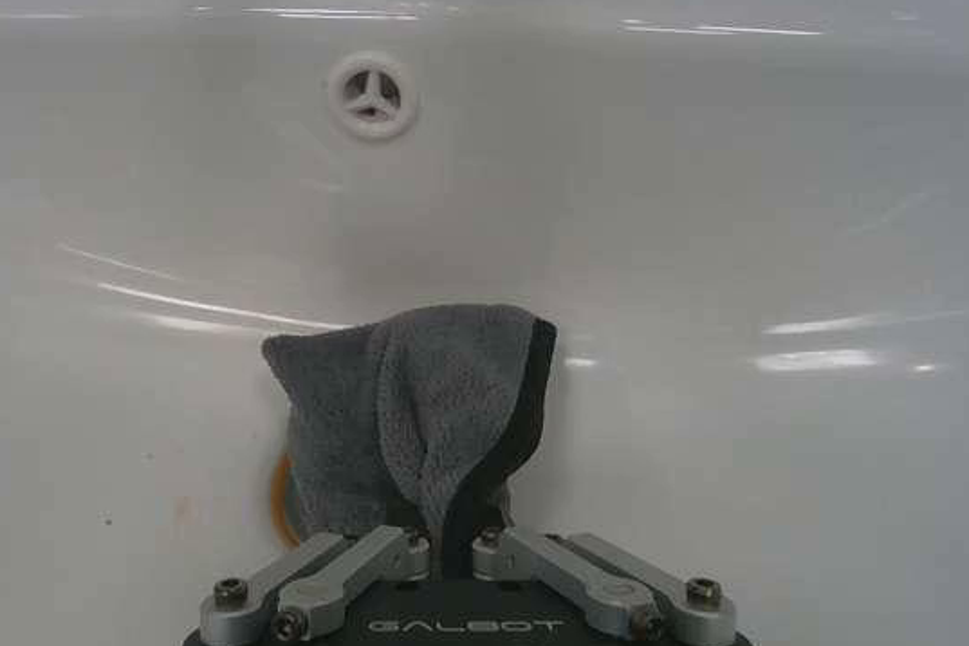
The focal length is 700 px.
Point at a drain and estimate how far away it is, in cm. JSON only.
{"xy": [372, 98], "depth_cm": 21.9}
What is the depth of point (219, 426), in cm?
26.7
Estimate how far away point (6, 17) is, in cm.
22.7
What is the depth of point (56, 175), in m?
0.250
